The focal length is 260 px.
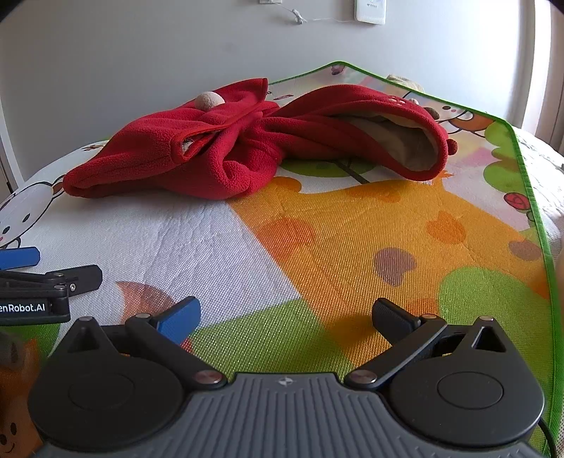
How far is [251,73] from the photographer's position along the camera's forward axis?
2.912 ft

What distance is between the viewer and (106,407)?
0.04m

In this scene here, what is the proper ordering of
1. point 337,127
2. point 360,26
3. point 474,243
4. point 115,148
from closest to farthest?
1. point 474,243
2. point 115,148
3. point 337,127
4. point 360,26

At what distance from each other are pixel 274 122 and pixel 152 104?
3.097 ft

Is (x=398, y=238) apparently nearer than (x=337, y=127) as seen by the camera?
Yes

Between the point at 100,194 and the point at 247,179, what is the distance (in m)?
0.19

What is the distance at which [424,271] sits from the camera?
0.591 feet

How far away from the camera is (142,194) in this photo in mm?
270

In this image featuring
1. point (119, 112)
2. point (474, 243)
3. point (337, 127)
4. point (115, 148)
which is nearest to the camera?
point (474, 243)

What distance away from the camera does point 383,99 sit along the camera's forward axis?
0.25 m

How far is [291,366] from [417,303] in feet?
0.31

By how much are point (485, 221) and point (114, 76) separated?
1.29 metres

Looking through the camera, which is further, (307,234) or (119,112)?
(119,112)

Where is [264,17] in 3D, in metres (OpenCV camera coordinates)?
(-0.075, -0.847, 0.736)

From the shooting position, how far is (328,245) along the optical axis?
0.20 m

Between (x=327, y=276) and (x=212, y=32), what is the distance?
3.465 feet

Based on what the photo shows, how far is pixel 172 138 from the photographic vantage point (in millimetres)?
214

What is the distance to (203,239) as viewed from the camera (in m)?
0.21

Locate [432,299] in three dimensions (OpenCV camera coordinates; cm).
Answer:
(10.2, 4.0, 15.9)

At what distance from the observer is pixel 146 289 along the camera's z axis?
17.1cm

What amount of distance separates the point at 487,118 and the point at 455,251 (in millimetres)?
348

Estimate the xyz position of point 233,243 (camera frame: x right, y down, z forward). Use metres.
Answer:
(-0.040, 0.001, 0.206)

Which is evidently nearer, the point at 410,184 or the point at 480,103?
the point at 410,184
